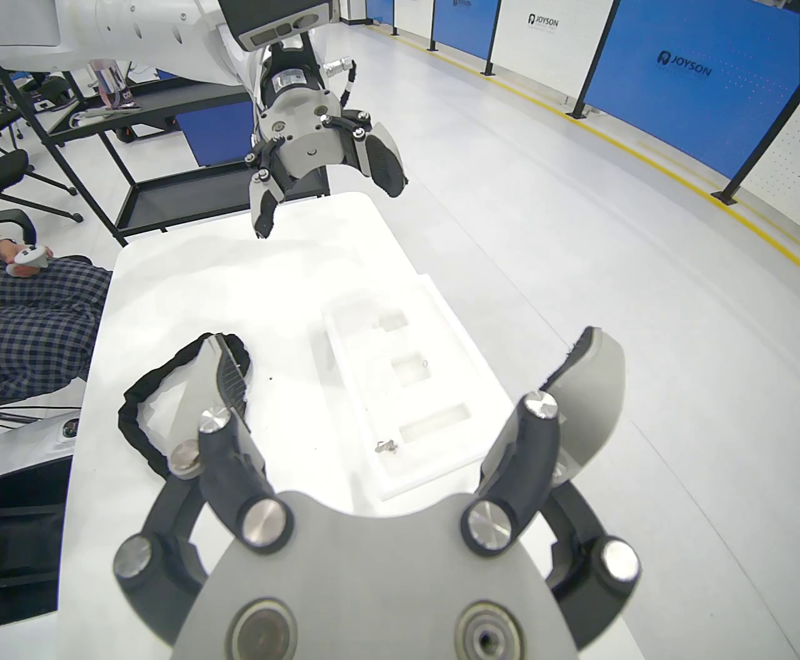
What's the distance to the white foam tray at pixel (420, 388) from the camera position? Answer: 420 mm
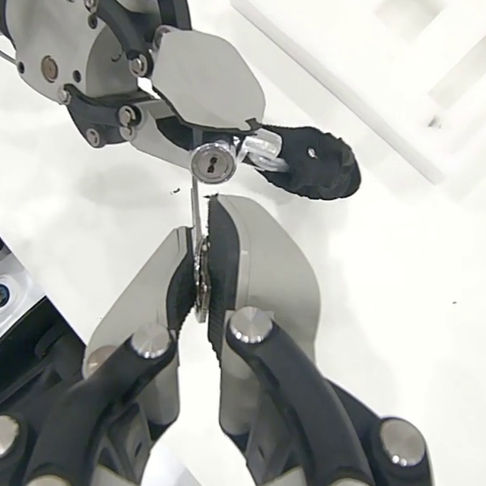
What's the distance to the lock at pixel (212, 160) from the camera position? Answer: 161 mm
